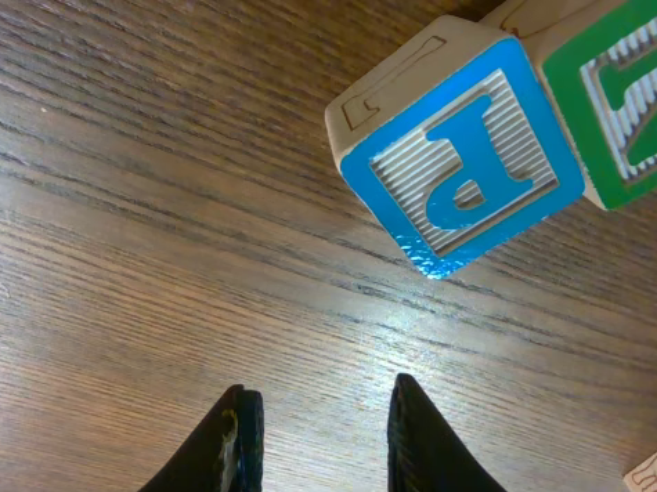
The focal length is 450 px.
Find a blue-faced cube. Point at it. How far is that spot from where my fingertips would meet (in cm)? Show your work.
Where the fingertips would meet: at (303, 408), depth ≈ 9.5 cm
Blue-faced cube: at (454, 158), depth ≈ 6.8 cm
Forward = object depth - fingertip depth = 6.8 - 9.5 = -2.7 cm
Right of the fingertips ≈ 2.3 cm
Down from the fingertips ≈ -4.7 cm
Distance = √(forward² + right² + down²) = √((-2.7)² + 2.3² + (-4.7)²) = 5.9 cm
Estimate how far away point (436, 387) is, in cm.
14.0
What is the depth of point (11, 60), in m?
0.087
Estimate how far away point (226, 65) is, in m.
0.089
